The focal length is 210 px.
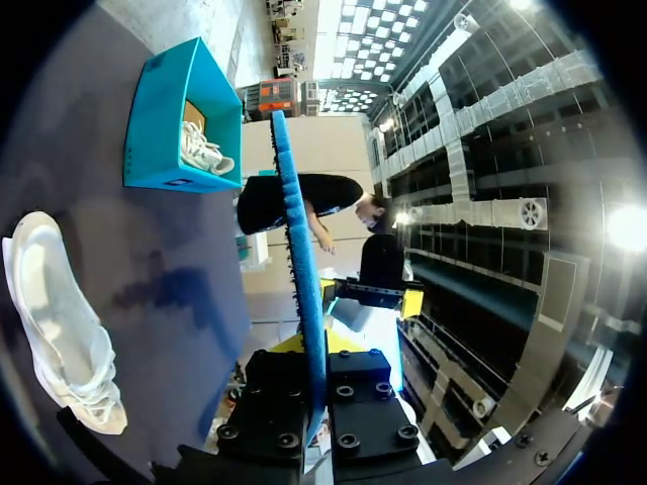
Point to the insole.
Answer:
(294, 232)

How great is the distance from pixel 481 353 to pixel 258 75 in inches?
352.15

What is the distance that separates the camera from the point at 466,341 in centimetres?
389.3

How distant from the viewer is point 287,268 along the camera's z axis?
2.204 m

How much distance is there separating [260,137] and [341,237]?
5.061 ft

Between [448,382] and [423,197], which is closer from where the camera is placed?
[448,382]

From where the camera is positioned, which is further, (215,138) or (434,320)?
(434,320)

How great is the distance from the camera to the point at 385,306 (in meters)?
0.290

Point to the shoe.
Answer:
(61, 334)

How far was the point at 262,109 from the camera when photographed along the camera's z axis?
333.3cm

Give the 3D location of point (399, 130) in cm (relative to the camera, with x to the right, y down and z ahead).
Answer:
(266.0, -397.2, 614.1)

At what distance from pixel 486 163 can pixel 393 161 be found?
12.111ft

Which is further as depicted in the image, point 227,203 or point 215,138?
point 227,203

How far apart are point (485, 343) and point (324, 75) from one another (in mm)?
8757

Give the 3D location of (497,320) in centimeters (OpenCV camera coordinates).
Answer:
(362.7, 150.6, 308.4)

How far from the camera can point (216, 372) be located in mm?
544

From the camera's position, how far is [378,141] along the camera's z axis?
280.82 inches

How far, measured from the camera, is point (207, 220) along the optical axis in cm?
64.5

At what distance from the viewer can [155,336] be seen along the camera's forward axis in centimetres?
31.0
